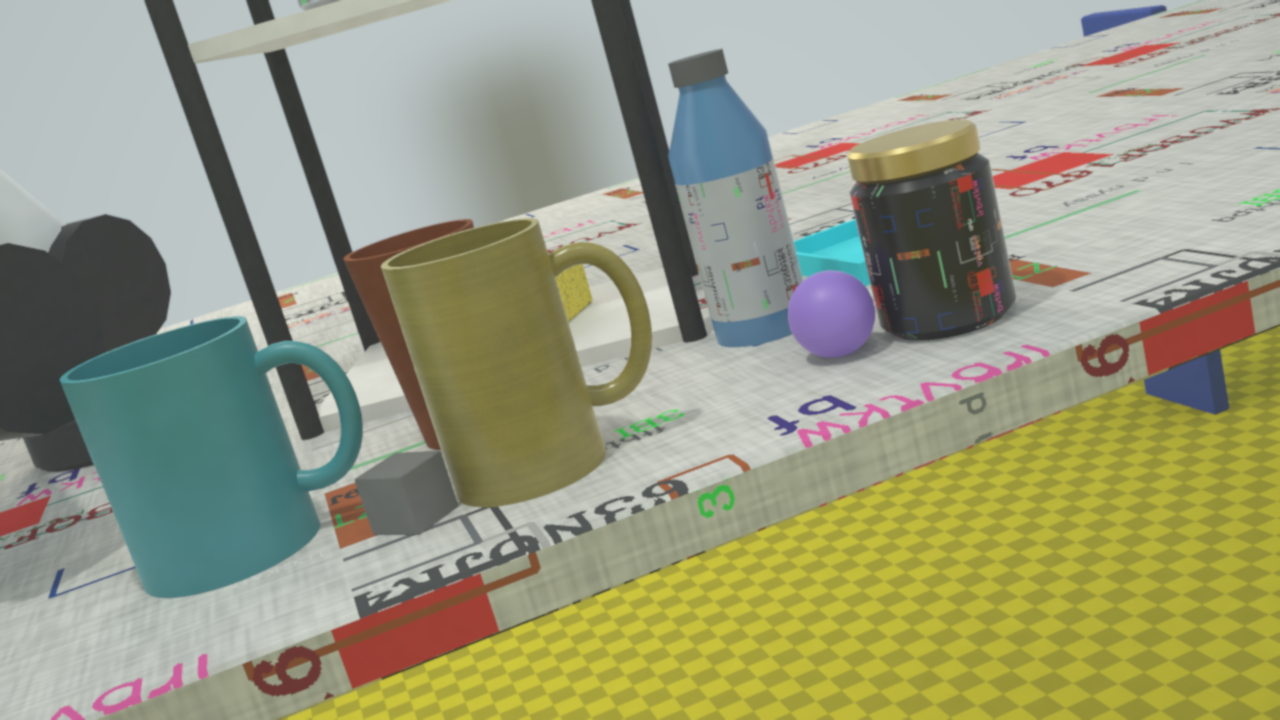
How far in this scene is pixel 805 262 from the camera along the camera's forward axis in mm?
822

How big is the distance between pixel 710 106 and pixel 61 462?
49.0 cm

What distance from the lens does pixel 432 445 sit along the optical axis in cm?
68.2

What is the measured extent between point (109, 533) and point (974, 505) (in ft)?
6.145

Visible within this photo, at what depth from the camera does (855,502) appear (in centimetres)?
249.2

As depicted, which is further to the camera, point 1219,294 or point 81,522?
point 81,522

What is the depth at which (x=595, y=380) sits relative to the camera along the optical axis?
28.64 inches

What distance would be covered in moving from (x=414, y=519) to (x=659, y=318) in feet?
0.857

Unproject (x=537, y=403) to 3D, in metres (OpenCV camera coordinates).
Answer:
(-0.044, 0.019, 0.564)

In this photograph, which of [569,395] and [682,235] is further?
[682,235]

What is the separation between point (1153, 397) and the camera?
259.0 cm

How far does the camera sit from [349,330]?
1.070 metres

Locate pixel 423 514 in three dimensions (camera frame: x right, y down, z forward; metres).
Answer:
(-0.094, 0.067, 0.569)

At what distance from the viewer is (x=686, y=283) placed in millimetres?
741

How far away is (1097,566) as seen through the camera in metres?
2.021

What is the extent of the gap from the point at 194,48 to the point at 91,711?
38.5 centimetres

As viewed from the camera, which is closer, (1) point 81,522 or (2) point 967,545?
(1) point 81,522
